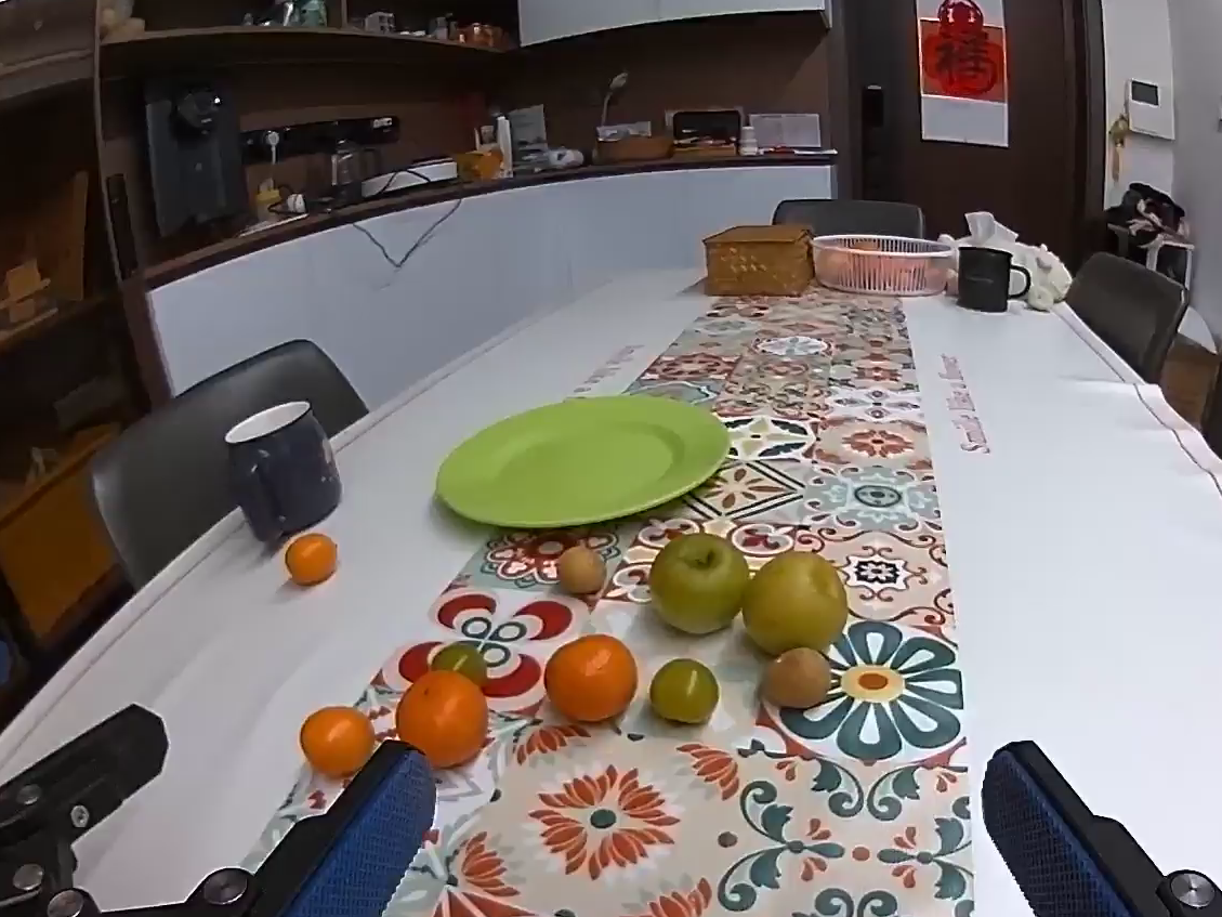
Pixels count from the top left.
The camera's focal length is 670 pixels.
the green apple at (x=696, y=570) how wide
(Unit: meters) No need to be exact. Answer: The green apple at (x=696, y=570) has a width of 0.05 m.
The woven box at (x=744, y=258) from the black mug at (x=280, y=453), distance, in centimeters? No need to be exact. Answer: The straight-line distance between the woven box at (x=744, y=258) and the black mug at (x=280, y=453) is 80 cm.
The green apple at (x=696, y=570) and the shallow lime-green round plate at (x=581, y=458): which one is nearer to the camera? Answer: Of the two, the green apple at (x=696, y=570) and the shallow lime-green round plate at (x=581, y=458), the one nearest the camera is the green apple.
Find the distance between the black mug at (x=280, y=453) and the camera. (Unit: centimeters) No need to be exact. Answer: Relative to the camera, the black mug at (x=280, y=453) sits at a depth of 42 cm.
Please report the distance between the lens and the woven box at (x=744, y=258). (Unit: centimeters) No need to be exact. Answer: Measured from the camera, the woven box at (x=744, y=258) is 100 cm away.
